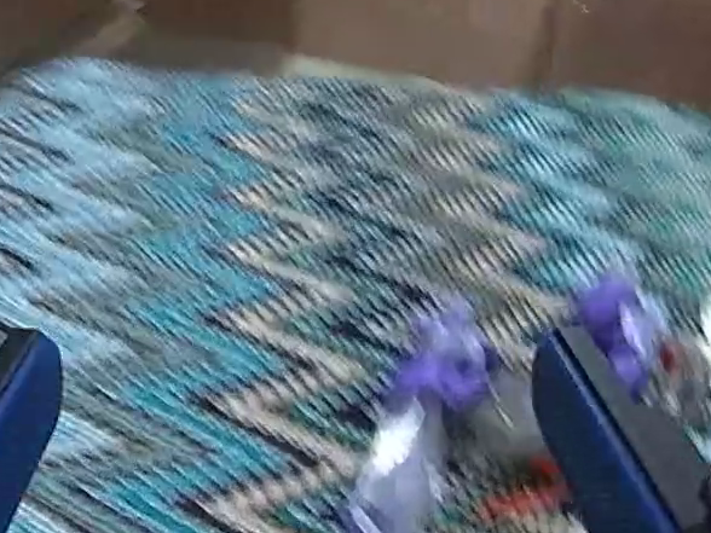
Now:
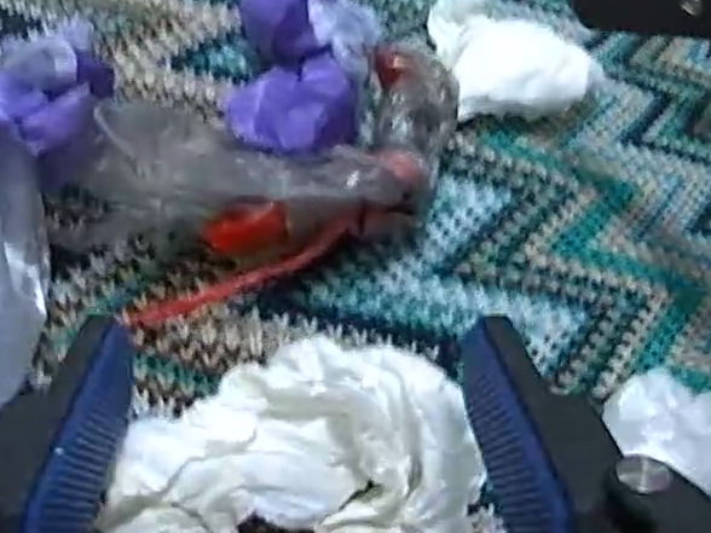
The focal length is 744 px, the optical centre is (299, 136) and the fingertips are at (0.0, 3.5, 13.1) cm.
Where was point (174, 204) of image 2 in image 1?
[521, 439]
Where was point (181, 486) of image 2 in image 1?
out of view
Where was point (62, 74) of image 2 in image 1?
[471, 357]
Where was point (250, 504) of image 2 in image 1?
out of view
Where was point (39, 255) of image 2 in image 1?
[441, 465]
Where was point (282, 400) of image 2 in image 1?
out of view
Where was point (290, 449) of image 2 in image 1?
out of view
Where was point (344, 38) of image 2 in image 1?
[642, 338]
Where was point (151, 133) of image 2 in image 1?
[517, 395]
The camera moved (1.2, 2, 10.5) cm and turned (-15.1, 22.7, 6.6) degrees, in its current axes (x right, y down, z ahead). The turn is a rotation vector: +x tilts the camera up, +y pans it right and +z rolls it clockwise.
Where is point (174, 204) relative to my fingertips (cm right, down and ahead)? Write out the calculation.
In image 1: (521, 439)
Lens distortion: too large to triangulate
Estimated depth ≈ 15.7 cm
Right of the camera = (x - centre x) · depth / focal length = (174 - 299) · 15.7 / 744 = -2.6 cm
Down from the camera = (y - centre y) · depth / focal length = (204 - 136) · 15.7 / 744 = 1.4 cm
From the fingertips = (right, down, depth) - fingertips = (-2.6, 1.4, 15.7) - (0.0, 3.5, 13.1) = (-2.6, -2.1, 2.6) cm
Between the fingers? no
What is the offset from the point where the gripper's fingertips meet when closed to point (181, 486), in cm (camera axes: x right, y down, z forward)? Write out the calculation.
In image 1: out of view, so can't triangulate
Estimated depth ≈ 11.1 cm
Right of the camera ≈ -1.9 cm
Down from the camera ≈ 5.7 cm
From the fingertips = (right, down, depth) - fingertips = (-1.9, 5.7, 11.1) - (0.0, 3.5, 13.1) = (-1.9, 2.2, -2.0) cm
Between the fingers? maybe
